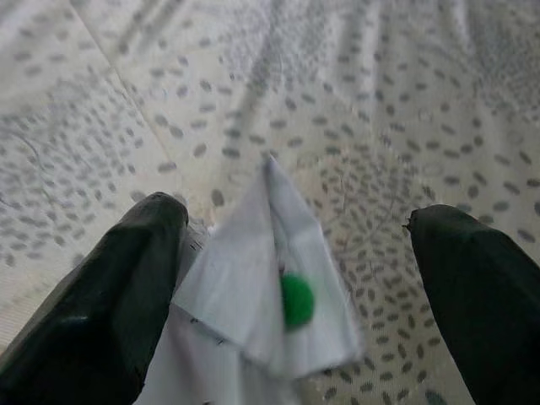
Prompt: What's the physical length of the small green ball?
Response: 2 cm

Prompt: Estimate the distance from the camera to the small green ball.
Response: 14 cm

